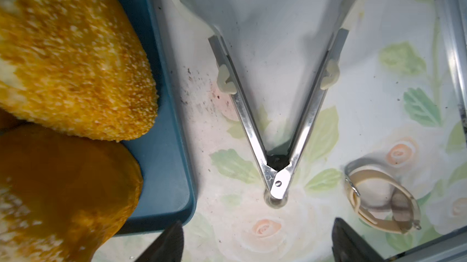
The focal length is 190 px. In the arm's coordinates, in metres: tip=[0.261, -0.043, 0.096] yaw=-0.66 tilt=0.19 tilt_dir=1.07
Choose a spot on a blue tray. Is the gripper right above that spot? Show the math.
Blue tray: at (166, 203)
Where the gripper would land: (255, 162)
Error right in the image ~ -0.090 m
Error up in the image ~ -0.050 m
Image right, in the arm's axes = (cos(yaw), sin(yaw)) = (cos(-0.66), sin(-0.66)) = (0.790, -0.613)
Image up, in the arm's axes = (-sin(yaw), cos(yaw)) = (0.613, 0.790)
Move = error right * image right + error up * image up = -0.090 * (0.790, -0.613) + (-0.050) * (0.613, 0.790) = (-0.102, 0.016) m
New position = tip + move = (0.261, -0.043) + (-0.102, 0.016) = (0.159, -0.027) m
Length of the move = sqrt((-0.102)**2 + 0.016**2) = 0.103 m
Lined up (within 0.02 m)? 0.103 >= 0.02, so no
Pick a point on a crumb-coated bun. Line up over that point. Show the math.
Crumb-coated bun: at (69, 78)
Where the gripper would land: (255, 162)
Error right in the image ~ -0.103 m
Error up in the image ~ 0.069 m
Image right, in the arm's axes = (cos(yaw), sin(yaw)) = (cos(-0.66), sin(-0.66)) = (0.790, -0.613)
Image up, in the arm's axes = (-sin(yaw), cos(yaw)) = (0.613, 0.790)
Move = error right * image right + error up * image up = -0.103 * (0.790, -0.613) + 0.069 * (0.613, 0.790) = (-0.039, 0.118) m
New position = tip + move = (0.261, -0.043) + (-0.039, 0.118) = (0.222, 0.075) m
Length of the move = sqrt((-0.039)**2 + 0.118**2) = 0.124 m
Lined up already (within 0.02 m)? 0.124 >= 0.02, so no
